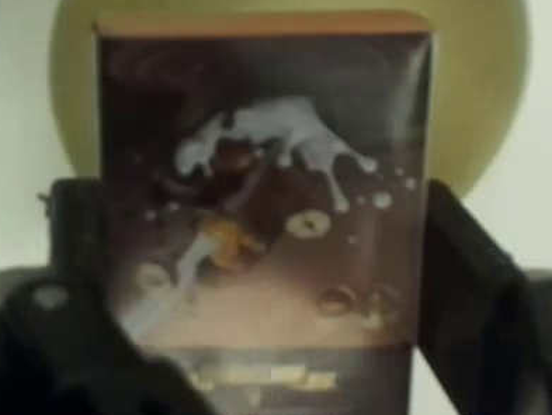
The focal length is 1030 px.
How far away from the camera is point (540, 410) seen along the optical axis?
0.363 feet

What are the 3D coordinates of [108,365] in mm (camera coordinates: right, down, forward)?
(-17, 16, 107)

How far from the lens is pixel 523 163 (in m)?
0.236

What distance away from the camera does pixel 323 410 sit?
0.161 m

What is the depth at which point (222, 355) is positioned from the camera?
0.510 feet

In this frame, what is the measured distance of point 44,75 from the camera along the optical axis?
0.205 metres

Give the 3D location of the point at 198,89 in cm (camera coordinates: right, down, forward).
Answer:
(-1.1, -1.6, 14.3)

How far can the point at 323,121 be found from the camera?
0.148 meters

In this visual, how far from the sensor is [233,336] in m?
0.155

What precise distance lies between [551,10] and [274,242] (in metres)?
0.100

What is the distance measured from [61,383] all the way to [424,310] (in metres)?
0.073

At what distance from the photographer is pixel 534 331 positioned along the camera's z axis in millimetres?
128

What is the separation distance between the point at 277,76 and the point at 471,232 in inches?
1.38

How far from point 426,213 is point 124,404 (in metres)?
0.072

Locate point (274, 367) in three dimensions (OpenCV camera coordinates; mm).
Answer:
(-1, 23, 158)

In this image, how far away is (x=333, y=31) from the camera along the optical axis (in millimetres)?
145
